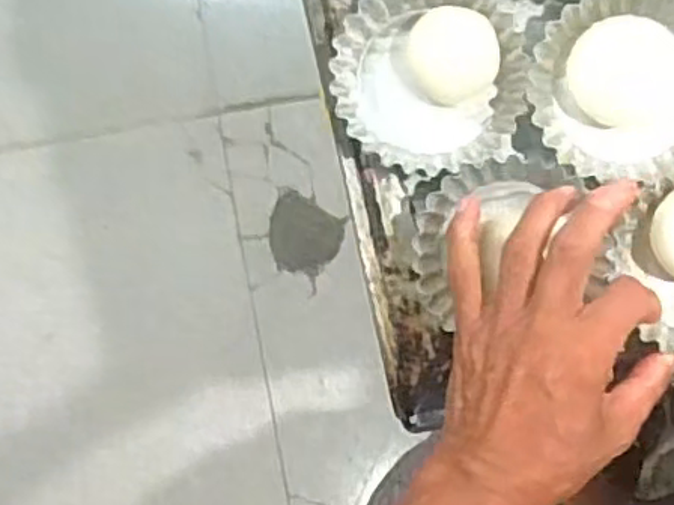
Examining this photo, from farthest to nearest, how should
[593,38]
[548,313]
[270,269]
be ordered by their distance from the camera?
[270,269] → [593,38] → [548,313]

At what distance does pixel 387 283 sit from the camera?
0.482m

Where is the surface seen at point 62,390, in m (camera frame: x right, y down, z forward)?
(-0.369, 0.187, 1.238)

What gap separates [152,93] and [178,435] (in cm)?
46.4

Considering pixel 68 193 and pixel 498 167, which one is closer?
pixel 498 167

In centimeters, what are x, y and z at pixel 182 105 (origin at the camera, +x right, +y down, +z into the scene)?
(-19.9, -19.3, 117.6)

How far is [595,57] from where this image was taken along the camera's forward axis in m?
0.446

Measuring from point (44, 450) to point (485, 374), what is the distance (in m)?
0.985

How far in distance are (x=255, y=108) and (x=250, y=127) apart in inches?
0.97

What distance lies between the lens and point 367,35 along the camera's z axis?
0.466 m

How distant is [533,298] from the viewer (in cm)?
40.0

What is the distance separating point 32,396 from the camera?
48.97 inches

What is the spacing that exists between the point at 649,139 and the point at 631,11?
68mm

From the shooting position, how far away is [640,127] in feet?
1.473

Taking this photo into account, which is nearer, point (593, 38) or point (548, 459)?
point (548, 459)

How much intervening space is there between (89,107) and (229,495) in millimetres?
556

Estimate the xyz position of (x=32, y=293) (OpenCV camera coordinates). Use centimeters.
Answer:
(-40.8, 5.6, 124.1)

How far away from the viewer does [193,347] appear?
1.216 meters

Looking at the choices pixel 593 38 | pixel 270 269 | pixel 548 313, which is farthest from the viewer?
pixel 270 269

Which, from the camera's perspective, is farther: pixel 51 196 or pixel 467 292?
pixel 51 196

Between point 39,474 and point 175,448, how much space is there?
18.8cm

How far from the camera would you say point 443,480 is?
397 millimetres

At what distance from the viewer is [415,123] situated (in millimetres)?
473
